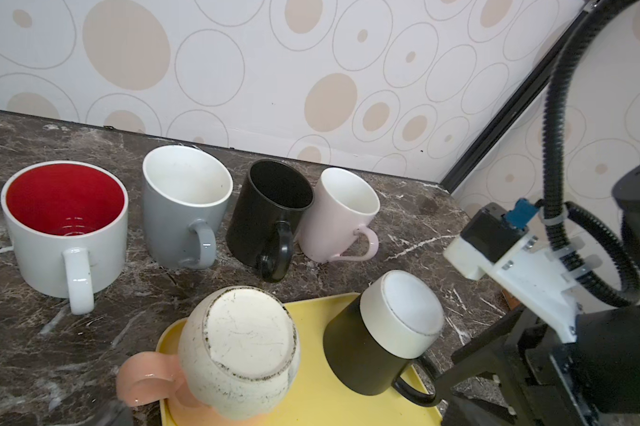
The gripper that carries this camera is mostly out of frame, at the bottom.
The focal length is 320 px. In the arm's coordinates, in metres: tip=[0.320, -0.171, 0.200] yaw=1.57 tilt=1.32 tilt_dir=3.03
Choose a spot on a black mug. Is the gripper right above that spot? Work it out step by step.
Black mug: at (374, 345)
Going straight down, the gripper lands: below the image
Error right in the image ≈ 0.139 m
Error up in the image ≈ 0.120 m
Image right, in the arm's axes = (cos(yaw), sin(yaw)) = (cos(1.57), sin(1.57)) = (0.001, 1.000)
Image up, in the arm's axes = (-sin(yaw), cos(yaw)) = (-1.000, 0.001)
Move = error right × image right + error up × image up = 0.139 × (0.001, 1.000) + 0.120 × (-1.000, 0.001) = (-0.120, 0.139) m
Target = tip + move = (0.320, -0.171) + (-0.120, 0.139) = (0.200, -0.032) m
Distance to move = √((-0.120)² + 0.139²) = 0.184 m
Lined up (within 0.02 m)? 0.184 ≥ 0.02, so no
